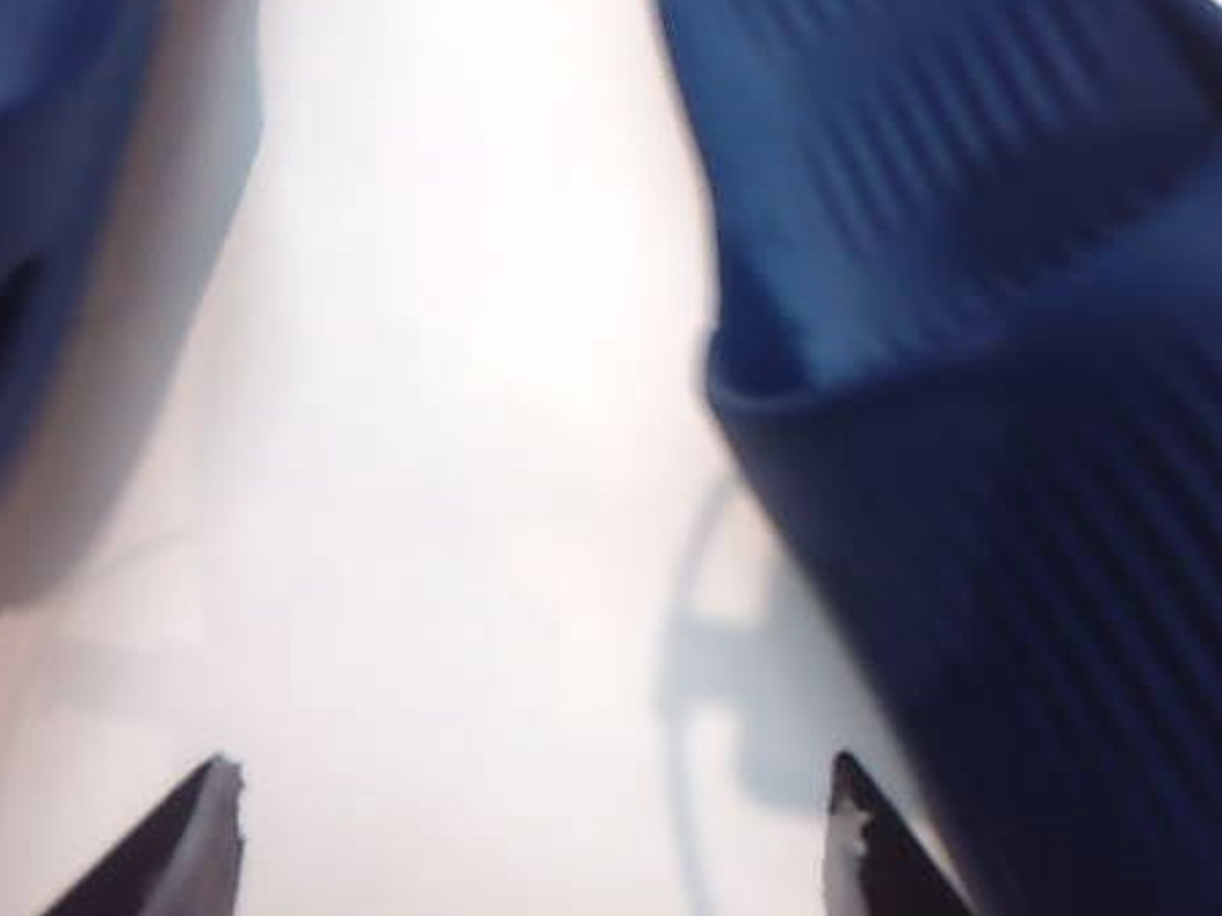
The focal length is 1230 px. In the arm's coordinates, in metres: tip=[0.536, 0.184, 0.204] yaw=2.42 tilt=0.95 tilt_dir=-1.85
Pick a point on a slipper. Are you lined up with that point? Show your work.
Slipper: at (1104, 402)
Spot straight below the gripper: (953, 719)
Gap right in the picture: about 0.029 m
Gap up in the picture: about 0.039 m
Picture right, in the arm's axes = (cos(yaw), sin(yaw)) = (cos(2.42), sin(2.42)) = (-0.751, 0.661)
Picture up, in the arm's axes = (-sin(yaw), cos(yaw)) = (-0.661, -0.751)
Move = gap right * picture right + gap up * picture up = 0.029 * (-0.751, 0.661) + 0.039 * (-0.661, -0.751) = (-0.048, -0.010) m
Goal = tip + move = (0.536, 0.184) + (-0.048, -0.010) = (0.488, 0.174) m
Distance to move = sqrt((-0.048)^2 + (-0.010)^2) = 0.049 m
Lined up (within 0.02 m)? 0.049 >= 0.02, so no
